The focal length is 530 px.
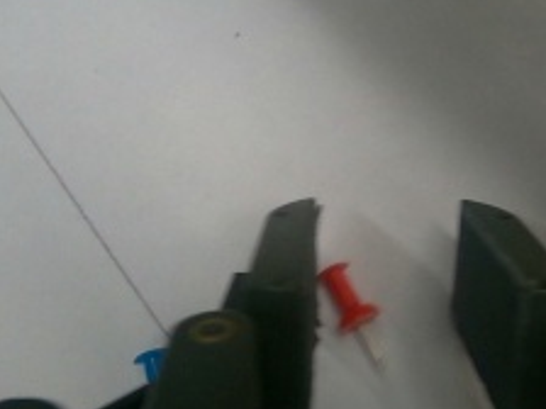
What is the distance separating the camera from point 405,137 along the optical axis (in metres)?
0.121

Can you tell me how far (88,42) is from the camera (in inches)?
5.53

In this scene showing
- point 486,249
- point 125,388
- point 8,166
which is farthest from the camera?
point 8,166

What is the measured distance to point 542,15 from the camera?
127mm

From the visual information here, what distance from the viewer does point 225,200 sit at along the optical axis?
12.1cm

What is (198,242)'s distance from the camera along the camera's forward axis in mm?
118

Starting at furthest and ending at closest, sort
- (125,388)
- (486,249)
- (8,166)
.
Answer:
(8,166), (125,388), (486,249)

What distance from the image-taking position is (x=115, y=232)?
0.399ft

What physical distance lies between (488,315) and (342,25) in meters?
0.086

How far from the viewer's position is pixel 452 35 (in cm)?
12.9

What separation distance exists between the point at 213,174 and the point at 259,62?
0.102 ft

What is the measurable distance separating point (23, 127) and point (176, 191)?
4.2 cm

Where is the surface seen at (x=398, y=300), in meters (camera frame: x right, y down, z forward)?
(0.026, 0.020, 0.108)

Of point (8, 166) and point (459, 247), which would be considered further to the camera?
point (8, 166)

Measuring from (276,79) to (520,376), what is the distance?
0.089 metres

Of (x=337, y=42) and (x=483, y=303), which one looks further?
(x=337, y=42)

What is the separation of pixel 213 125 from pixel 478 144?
0.203 feet

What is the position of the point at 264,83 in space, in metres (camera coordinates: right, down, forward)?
(-0.002, -0.029, 0.130)

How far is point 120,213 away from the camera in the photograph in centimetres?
12.3

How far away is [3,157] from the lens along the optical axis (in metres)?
0.132

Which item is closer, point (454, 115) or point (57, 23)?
point (454, 115)

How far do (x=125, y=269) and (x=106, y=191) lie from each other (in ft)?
0.063

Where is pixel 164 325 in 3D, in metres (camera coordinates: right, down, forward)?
(-0.022, 0.025, 0.113)
